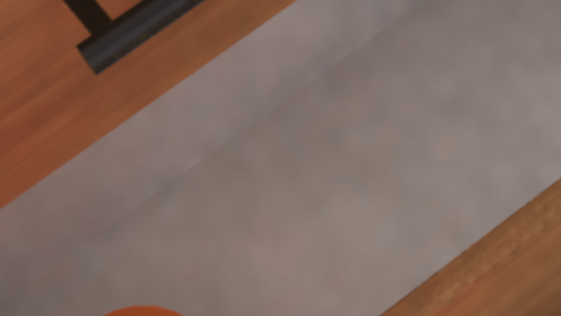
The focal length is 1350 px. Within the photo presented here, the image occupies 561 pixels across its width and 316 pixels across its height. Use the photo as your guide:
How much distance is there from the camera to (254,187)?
657 millimetres

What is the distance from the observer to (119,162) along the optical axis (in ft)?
2.078

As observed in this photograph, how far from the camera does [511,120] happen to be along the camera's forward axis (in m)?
0.646

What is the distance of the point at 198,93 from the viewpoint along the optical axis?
0.633m

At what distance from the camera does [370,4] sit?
66.7cm
